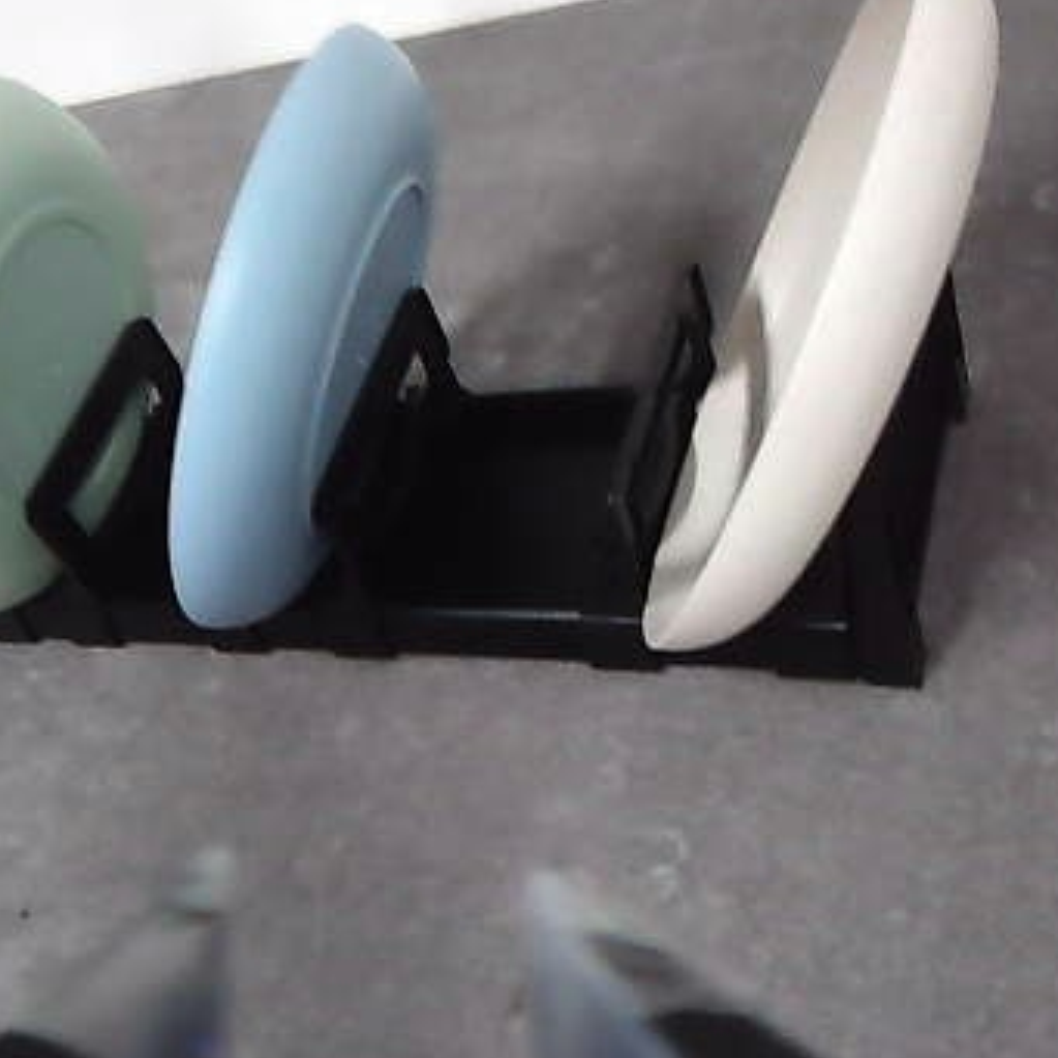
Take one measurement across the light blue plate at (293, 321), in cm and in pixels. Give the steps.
Real size ≈ 18.4 cm
Opposite edges: (199, 625), (392, 46)
Apparent size = √((392 - 199)² + (625 - 46)²) = 610 px
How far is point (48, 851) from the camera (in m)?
0.510
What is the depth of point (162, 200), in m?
0.764
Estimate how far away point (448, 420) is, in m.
0.533
